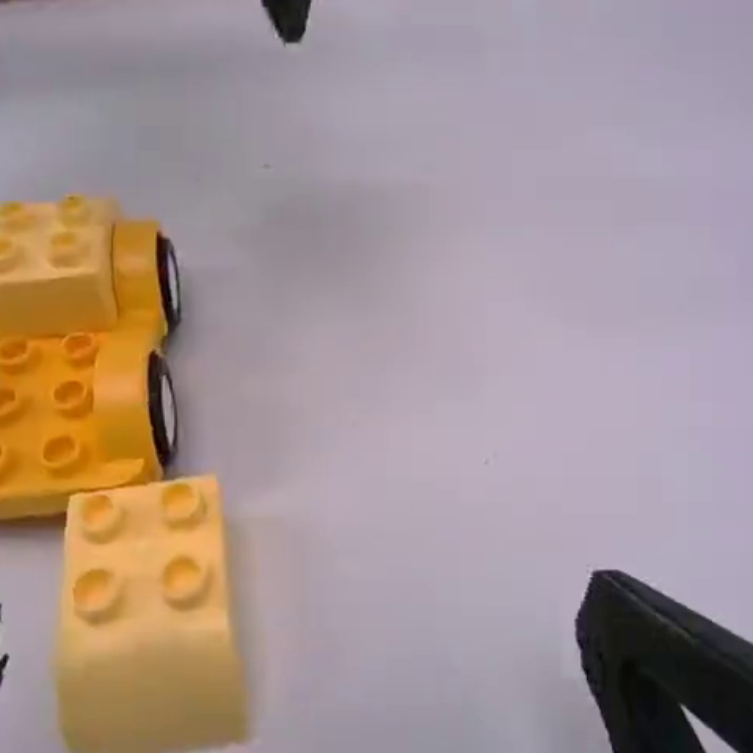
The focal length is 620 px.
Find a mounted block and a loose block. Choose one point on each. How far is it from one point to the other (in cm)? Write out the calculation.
Mounted block: at (43, 286), depth ≈ 15.2 cm
Loose block: at (152, 643), depth ≈ 11.3 cm
Gap in the image plane ≈ 8.1 cm
Depth gap = 15.2 − 11.3 = 3.9 cm
Total distance = √(gap in the image plane² + depth gap²) = √(8.1² + 3.9²) = 9.0 cm
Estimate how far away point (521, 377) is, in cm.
17.6
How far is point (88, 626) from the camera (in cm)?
11.4
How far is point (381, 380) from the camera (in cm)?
17.7
